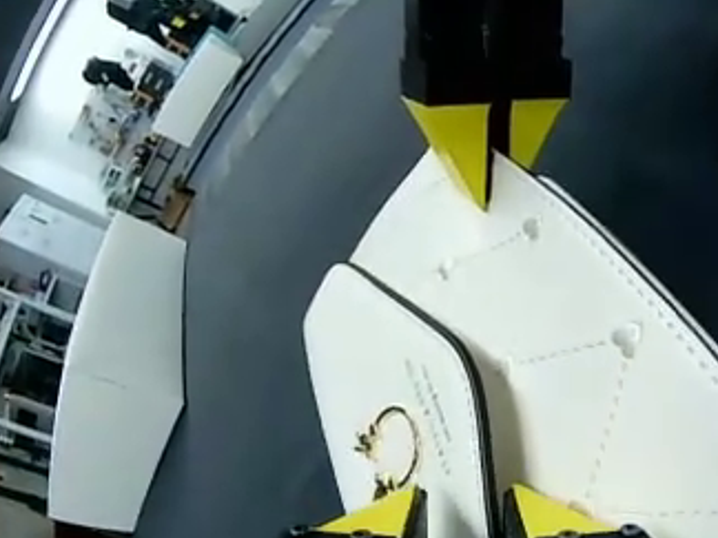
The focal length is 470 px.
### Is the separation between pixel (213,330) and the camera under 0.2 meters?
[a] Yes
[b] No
b

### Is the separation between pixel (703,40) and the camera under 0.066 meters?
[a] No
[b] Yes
a

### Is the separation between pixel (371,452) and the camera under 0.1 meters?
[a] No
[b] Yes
a

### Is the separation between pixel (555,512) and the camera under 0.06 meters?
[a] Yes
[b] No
b

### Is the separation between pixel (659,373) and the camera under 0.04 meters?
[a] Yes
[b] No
b

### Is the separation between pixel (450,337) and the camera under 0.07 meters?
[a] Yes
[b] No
b

